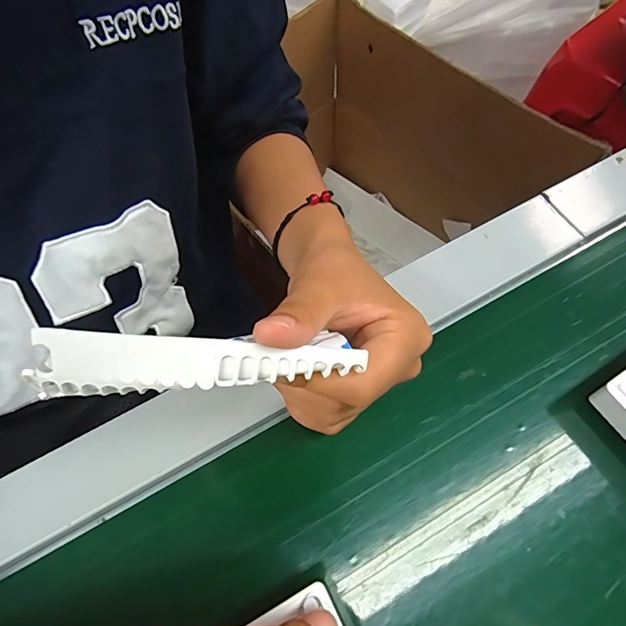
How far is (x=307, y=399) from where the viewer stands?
6.82 inches

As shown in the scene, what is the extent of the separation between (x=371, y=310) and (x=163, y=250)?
14.1 cm

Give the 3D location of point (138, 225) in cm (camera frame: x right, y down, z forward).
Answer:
(-9.4, -4.7, 23.3)

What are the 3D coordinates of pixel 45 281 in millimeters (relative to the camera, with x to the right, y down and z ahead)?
(-139, -16, 224)

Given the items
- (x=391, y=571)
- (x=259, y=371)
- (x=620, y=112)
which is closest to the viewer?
(x=259, y=371)

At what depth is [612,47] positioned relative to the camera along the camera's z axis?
772mm

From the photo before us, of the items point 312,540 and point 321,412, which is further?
point 312,540

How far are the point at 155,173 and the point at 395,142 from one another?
78.0cm

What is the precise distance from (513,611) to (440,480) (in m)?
0.059

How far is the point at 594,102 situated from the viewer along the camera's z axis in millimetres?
767

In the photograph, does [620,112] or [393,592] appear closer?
[393,592]

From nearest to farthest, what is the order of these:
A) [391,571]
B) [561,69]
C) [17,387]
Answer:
[391,571] → [17,387] → [561,69]

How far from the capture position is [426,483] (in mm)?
214

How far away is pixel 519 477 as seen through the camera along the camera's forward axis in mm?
213

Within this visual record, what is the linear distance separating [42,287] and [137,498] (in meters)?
0.120

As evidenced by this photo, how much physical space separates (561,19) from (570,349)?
119.5 centimetres

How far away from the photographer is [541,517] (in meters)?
0.204

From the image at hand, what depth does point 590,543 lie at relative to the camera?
20.1 centimetres

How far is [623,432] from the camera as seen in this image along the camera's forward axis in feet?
0.677

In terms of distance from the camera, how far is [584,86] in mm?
776

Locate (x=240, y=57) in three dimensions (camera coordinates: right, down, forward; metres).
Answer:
(-0.044, -0.153, 0.259)

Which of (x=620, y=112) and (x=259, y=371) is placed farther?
(x=620, y=112)

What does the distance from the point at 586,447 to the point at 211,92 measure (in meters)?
0.299
